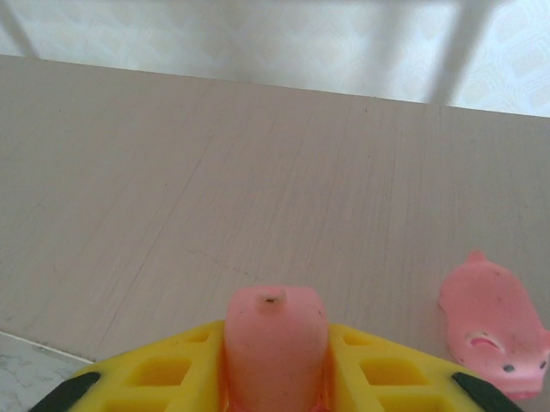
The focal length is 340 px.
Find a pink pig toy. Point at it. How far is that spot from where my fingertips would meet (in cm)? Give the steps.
Where the fingertips would meet: at (276, 339), depth ~ 9.3 cm
Pink pig toy: at (276, 338), depth ~ 7.4 cm
Forward = object depth - fingertip depth = 7.4 - 9.3 = -1.9 cm
Right of the fingertips ~ 0.0 cm
Down from the fingertips ~ -0.8 cm
Total distance = sqrt(forward**2 + right**2 + down**2) = sqrt((-1.9)**2 + 0.0**2 + (-0.8)**2) = 2.1 cm
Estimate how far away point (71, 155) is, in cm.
21.4
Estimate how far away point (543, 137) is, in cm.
19.7
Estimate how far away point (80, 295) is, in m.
0.158
